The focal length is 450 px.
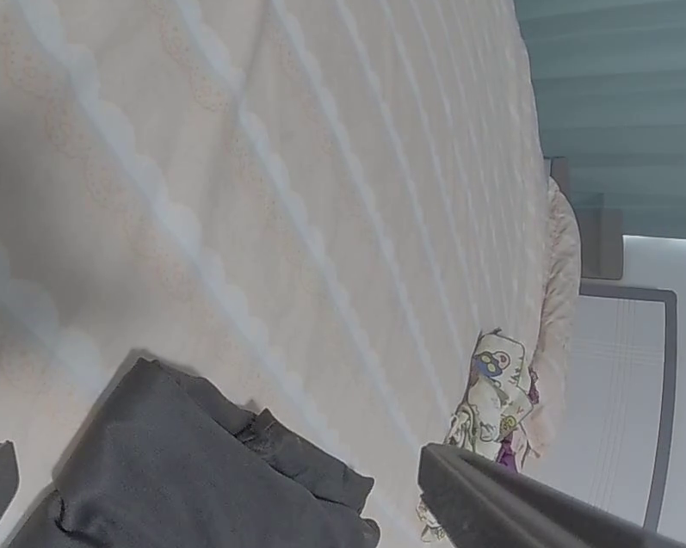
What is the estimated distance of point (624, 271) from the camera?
1658mm

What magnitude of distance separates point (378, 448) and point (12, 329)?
36.8 centimetres

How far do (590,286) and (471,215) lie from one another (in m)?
1.274

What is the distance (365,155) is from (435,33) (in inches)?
9.91

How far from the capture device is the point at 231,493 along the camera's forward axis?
0.211 metres

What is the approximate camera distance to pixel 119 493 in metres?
0.161

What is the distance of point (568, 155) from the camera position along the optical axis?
166.0 cm

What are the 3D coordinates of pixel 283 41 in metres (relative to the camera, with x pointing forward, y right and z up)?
(0.254, -0.031, 0.143)

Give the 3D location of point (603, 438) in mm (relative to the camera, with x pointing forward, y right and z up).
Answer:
(1292, 809, -493)

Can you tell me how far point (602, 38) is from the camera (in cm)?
125.4

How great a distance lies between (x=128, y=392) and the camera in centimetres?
17.0

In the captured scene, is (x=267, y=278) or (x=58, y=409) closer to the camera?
(x=58, y=409)

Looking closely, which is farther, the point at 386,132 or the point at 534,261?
the point at 534,261

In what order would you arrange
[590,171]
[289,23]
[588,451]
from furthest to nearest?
[590,171]
[588,451]
[289,23]

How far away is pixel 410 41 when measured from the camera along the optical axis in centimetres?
42.3

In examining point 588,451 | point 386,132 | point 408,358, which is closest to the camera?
point 386,132

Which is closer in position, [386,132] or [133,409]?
[133,409]

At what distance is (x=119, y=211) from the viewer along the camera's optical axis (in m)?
0.169

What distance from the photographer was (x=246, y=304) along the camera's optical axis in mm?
246

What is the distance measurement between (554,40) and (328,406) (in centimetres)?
147.3

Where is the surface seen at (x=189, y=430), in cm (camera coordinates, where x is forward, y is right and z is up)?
(19.0, -6.7, -7.3)

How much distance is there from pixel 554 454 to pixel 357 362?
4.048ft

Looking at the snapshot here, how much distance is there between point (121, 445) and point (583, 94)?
171.0 centimetres
